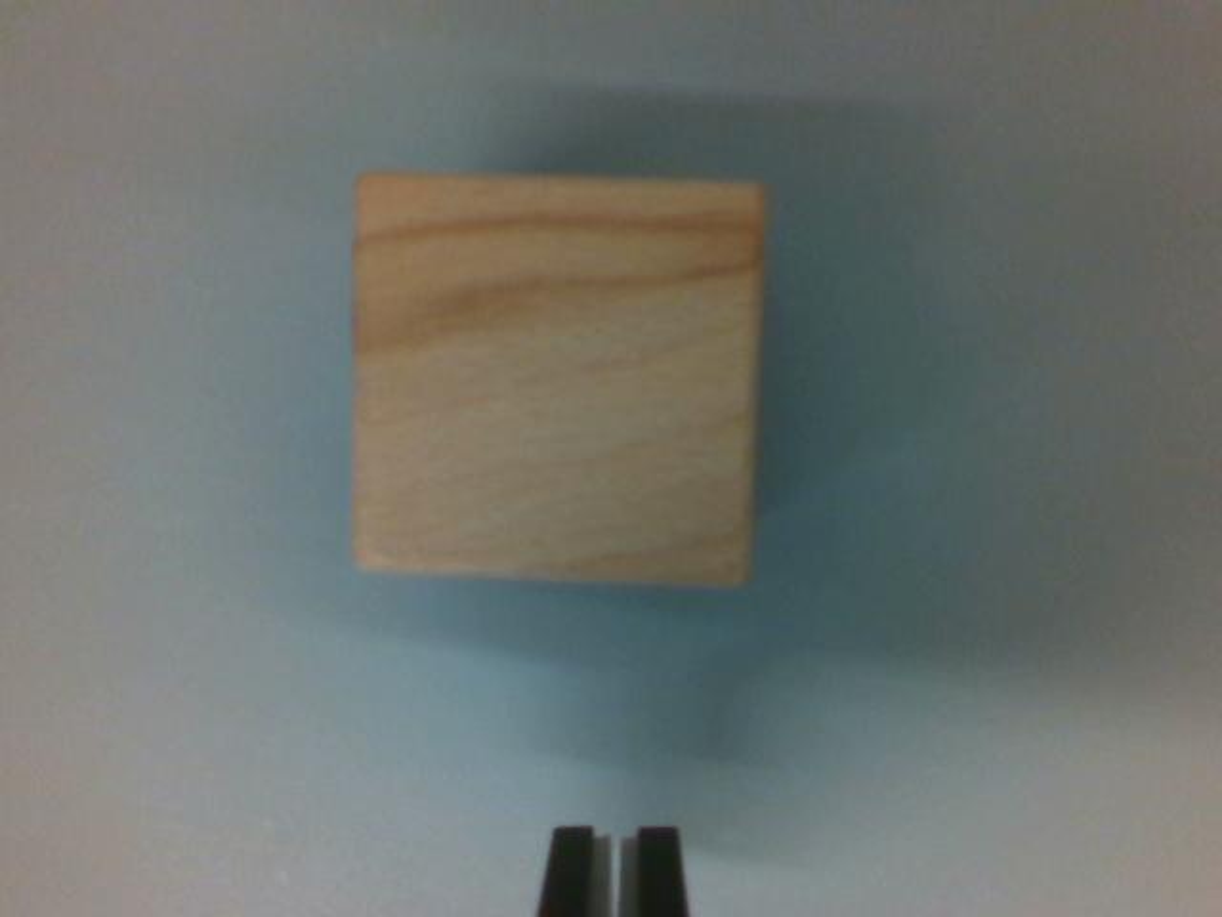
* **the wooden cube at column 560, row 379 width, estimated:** 44 mm
